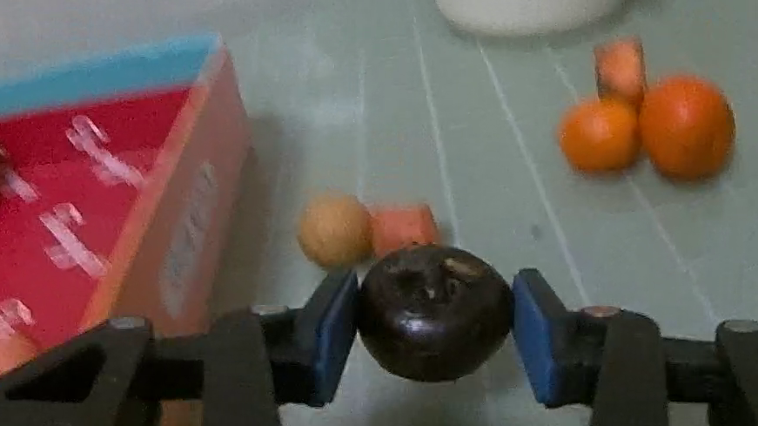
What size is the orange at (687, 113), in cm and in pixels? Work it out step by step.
Physical size ~ 4.1 cm
Opposite edges: (687, 76), (687, 179)
Apparent size = 179 - 76 = 103 px
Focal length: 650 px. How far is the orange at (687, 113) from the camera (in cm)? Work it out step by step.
Distance from the camera = focal length * physical size / apparent size = 650 * 4.1 / 103 = 25.9 cm
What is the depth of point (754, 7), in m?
0.42
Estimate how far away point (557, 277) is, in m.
0.21
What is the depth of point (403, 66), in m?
0.39
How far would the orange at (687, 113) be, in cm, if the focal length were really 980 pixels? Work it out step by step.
Distance from the camera = focal length * physical size / apparent size = 980 * 4.1 / 103 = 39.0 cm
